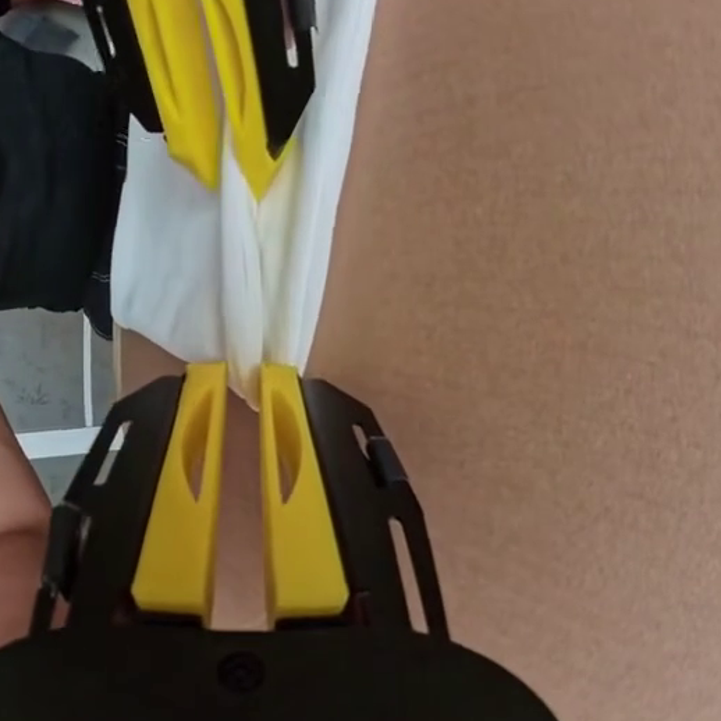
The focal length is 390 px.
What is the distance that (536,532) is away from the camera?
185 millimetres

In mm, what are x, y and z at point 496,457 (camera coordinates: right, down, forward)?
(73, 49, 201)

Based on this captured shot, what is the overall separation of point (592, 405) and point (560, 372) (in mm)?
21

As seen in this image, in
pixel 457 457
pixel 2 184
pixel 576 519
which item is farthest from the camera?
pixel 2 184

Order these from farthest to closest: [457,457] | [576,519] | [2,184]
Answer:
1. [2,184]
2. [457,457]
3. [576,519]

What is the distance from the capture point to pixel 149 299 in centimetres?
41.3

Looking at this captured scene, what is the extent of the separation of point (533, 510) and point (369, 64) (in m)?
0.284

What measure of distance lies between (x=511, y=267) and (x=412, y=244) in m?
0.062

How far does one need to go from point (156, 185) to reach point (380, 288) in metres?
0.326

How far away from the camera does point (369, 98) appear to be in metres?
0.233

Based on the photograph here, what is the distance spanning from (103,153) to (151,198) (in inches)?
8.94

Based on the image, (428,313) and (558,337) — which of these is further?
(428,313)

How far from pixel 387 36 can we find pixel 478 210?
0.139m

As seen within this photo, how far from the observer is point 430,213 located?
0.216 metres

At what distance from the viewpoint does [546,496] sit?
0.599ft

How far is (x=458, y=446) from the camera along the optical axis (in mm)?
216

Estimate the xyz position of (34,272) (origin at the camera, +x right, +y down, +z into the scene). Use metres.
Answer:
(-0.491, -0.147, 0.448)

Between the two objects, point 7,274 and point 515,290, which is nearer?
point 515,290

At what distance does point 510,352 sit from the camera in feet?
0.637

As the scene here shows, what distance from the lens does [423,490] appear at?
0.232 metres

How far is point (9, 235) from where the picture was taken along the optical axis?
374 millimetres

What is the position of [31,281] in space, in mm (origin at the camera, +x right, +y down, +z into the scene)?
(-501, -133, 452)

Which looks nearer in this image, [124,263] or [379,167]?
[379,167]
